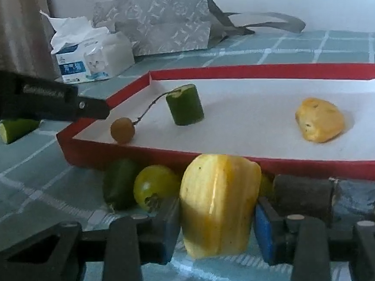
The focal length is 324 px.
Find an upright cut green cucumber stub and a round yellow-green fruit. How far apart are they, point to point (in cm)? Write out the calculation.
Upright cut green cucumber stub: at (185, 105), depth ≈ 33.5 cm
Round yellow-green fruit: at (155, 185), depth ≈ 21.6 cm
Difference in the image plane ≈ 6.2 cm
Depth difference = 33.5 - 21.6 = 11.9 cm
Total distance = sqrt(difference in the image plane^2 + depth difference^2) = sqrt(6.2^2 + 11.9^2) = 13.4 cm
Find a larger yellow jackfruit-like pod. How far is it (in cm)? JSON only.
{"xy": [220, 204], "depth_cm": 12.1}
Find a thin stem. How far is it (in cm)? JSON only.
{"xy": [150, 106], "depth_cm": 41.2}
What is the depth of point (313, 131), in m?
0.265
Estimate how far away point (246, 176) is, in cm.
12.9
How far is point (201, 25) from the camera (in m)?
0.623
